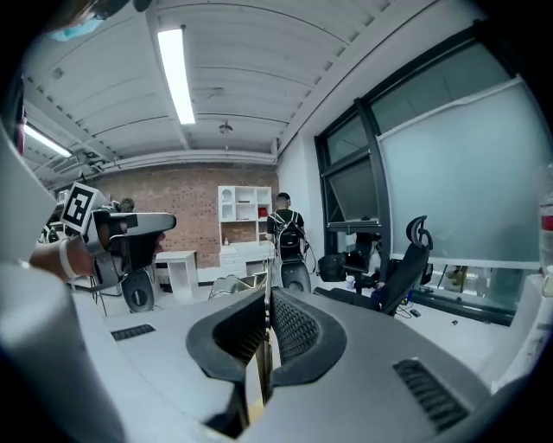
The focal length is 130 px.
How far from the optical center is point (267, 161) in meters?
2.618

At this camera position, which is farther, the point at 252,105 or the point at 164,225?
the point at 252,105

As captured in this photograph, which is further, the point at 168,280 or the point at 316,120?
the point at 168,280

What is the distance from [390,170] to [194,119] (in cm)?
232.6

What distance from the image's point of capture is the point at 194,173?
232.9 cm

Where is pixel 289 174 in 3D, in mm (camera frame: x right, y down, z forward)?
(274, -911, 2364)

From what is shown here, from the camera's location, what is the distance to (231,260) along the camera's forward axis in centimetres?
192.0

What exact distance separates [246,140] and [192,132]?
1052 mm

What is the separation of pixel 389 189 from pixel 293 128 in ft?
5.696

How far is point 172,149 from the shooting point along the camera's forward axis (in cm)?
214.8

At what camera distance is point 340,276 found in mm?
1402

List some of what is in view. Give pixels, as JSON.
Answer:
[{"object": "strip", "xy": [255, 377]}]

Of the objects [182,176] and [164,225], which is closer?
[164,225]

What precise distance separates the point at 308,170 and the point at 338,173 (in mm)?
444

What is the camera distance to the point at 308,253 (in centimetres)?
184.6

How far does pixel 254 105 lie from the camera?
1.502 meters

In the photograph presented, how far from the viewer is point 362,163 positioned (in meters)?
1.284

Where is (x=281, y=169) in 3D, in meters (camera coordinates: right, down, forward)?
(0.147, -1.162, 2.709)
